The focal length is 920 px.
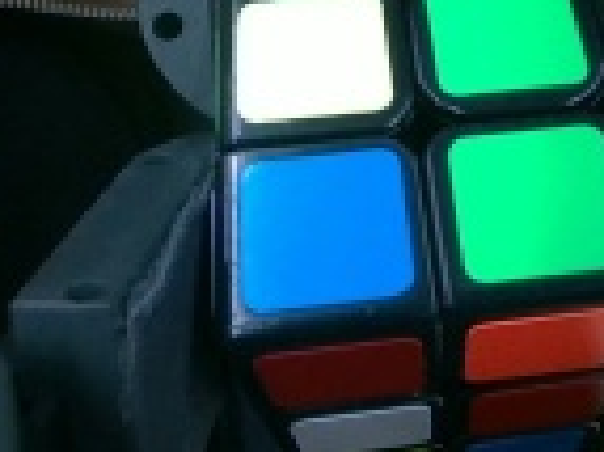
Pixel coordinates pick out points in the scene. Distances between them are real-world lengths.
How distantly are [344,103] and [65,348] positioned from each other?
31mm

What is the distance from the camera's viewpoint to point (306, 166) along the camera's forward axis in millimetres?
80

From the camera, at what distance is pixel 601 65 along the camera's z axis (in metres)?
0.081

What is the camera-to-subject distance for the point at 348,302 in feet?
0.246

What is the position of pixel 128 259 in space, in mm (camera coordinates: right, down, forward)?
(-13, 2, 72)

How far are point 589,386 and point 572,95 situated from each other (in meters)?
0.030

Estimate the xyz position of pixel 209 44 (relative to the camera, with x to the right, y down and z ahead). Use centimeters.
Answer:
(-0.9, -1.8, 9.0)

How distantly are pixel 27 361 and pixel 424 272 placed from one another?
0.099 ft

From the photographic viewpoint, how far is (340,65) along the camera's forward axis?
0.084m

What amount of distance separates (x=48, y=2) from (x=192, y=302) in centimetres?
19.8

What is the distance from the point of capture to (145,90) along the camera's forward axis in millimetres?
299

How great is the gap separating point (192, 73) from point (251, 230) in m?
0.020

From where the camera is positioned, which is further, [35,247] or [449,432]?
[35,247]

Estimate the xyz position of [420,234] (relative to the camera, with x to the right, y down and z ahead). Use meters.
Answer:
(0.010, 0.001, 0.077)

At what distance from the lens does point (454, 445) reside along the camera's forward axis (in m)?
0.102

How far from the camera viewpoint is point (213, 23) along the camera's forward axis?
3.56 inches

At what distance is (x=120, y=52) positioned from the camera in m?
0.290

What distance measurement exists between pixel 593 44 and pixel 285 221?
0.107 feet

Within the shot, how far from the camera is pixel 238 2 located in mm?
87
